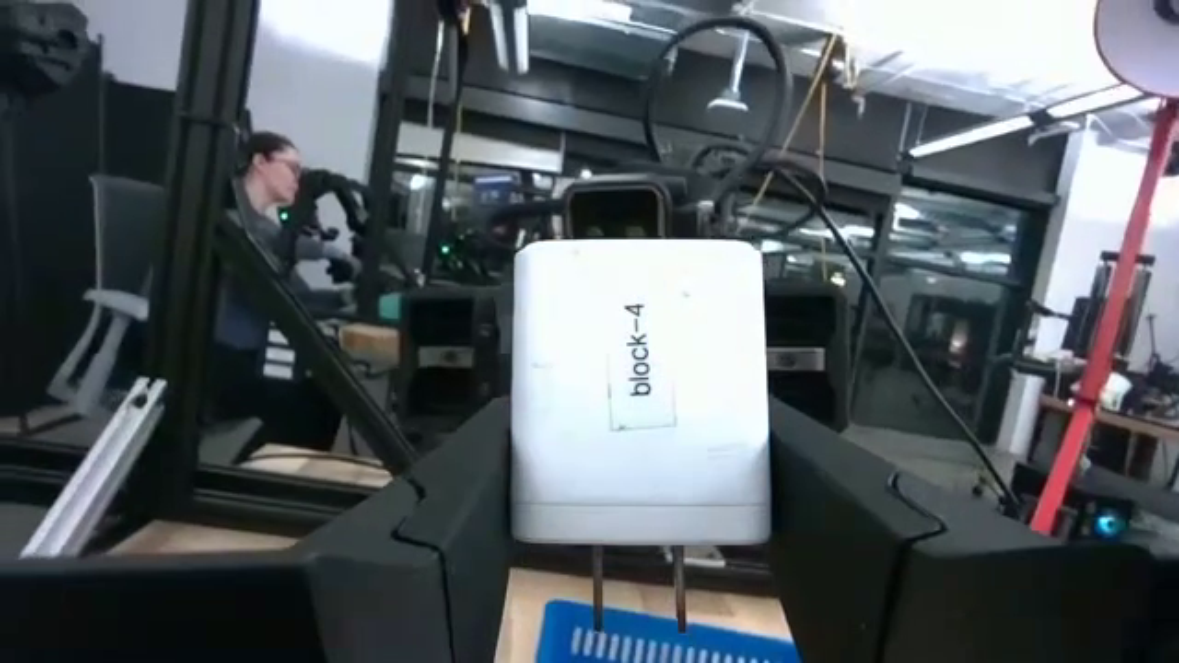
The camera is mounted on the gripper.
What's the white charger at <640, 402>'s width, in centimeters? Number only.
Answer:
3.8
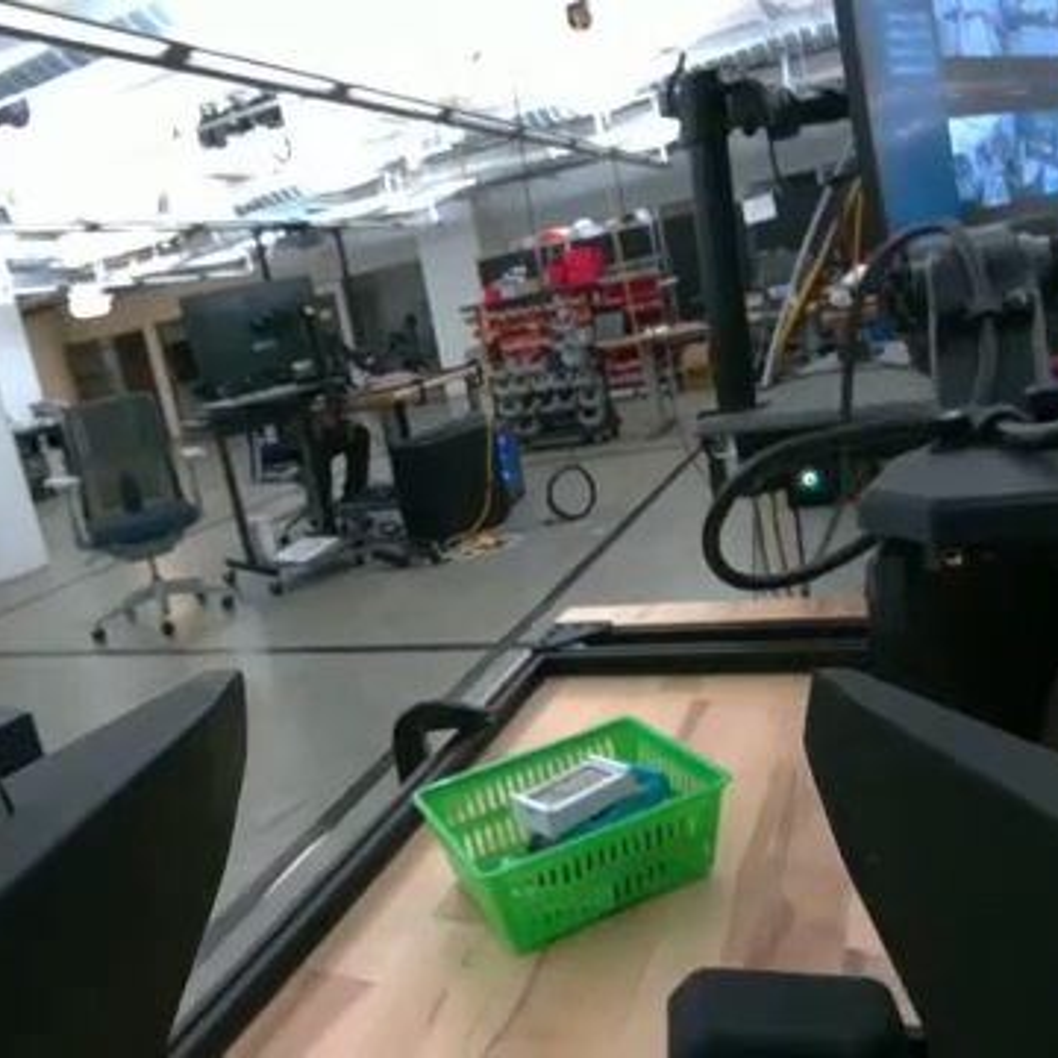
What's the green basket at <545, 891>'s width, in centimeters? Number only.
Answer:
15.6
